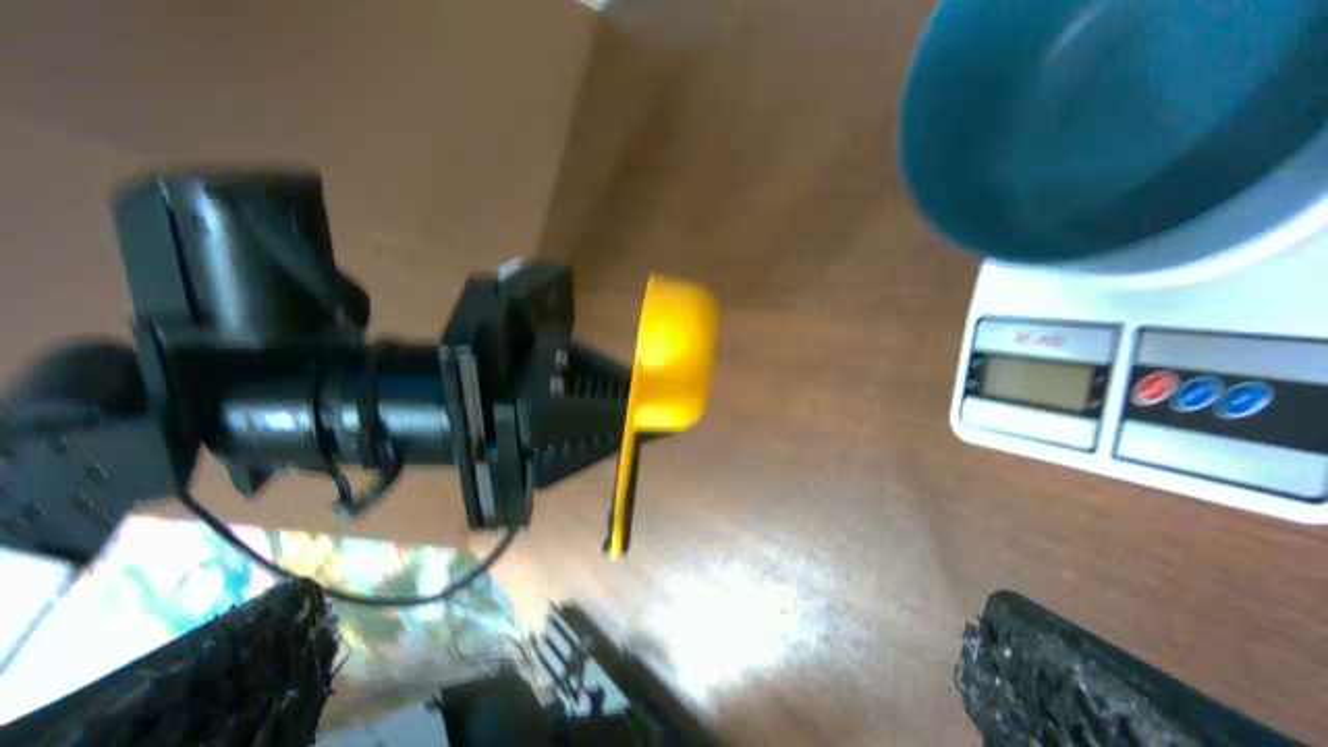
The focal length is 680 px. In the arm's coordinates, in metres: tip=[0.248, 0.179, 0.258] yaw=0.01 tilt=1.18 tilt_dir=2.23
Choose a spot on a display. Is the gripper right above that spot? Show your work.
Display: at (1048, 384)
Where the gripper would land: (1294, 645)
Gap right in the image ~ -0.051 m
Gap up in the image ~ 0.110 m
Image right, in the arm's axes = (cos(yaw), sin(yaw)) = (cos(0.01), sin(0.01)) = (1.000, 0.010)
Image up, in the arm's axes = (-sin(yaw), cos(yaw)) = (-0.010, 1.000)
Move = gap right * image right + gap up * image up = -0.051 * (1.000, 0.010) + 0.110 * (-0.010, 1.000) = (-0.052, 0.109) m
Goal = tip + move = (0.248, 0.179) + (-0.052, 0.109) = (0.196, 0.288) m
Distance to move = sqrt((-0.052)**2 + 0.109**2) = 0.121 m
Lined up (within 0.02 m)? 0.121 >= 0.02, so no
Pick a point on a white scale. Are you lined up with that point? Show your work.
White scale: at (1142, 376)
Where the gripper would land: (1294, 645)
Gap right in the image ~ -0.014 m
Gap up in the image ~ 0.101 m
Image right, in the arm's axes = (cos(yaw), sin(yaw)) = (cos(0.01), sin(0.01)) = (1.000, 0.010)
Image up, in the arm's axes = (-sin(yaw), cos(yaw)) = (-0.010, 1.000)
Move = gap right * image right + gap up * image up = -0.014 * (1.000, 0.010) + 0.101 * (-0.010, 1.000) = (-0.015, 0.101) m
Goal = tip + move = (0.248, 0.179) + (-0.015, 0.101) = (0.233, 0.280) m
Distance to move = sqrt((-0.015)**2 + 0.101**2) = 0.102 m
Lined up (within 0.02 m)? 0.102 >= 0.02, so no
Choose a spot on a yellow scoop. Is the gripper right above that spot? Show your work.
Yellow scoop: at (679, 310)
Where the gripper would land: (1294, 645)
Gap right in the image ~ -0.110 m
Gap up in the image ~ 0.123 m
Image right, in the arm's axes = (cos(yaw), sin(yaw)) = (cos(0.01), sin(0.01)) = (1.000, 0.010)
Image up, in the arm's axes = (-sin(yaw), cos(yaw)) = (-0.010, 1.000)
Move = gap right * image right + gap up * image up = -0.110 * (1.000, 0.010) + 0.123 * (-0.010, 1.000) = (-0.111, 0.122) m
Goal = tip + move = (0.248, 0.179) + (-0.111, 0.122) = (0.137, 0.301) m
Distance to move = sqrt((-0.111)**2 + 0.122**2) = 0.165 m
Lined up (within 0.02 m)? 0.165 >= 0.02, so no
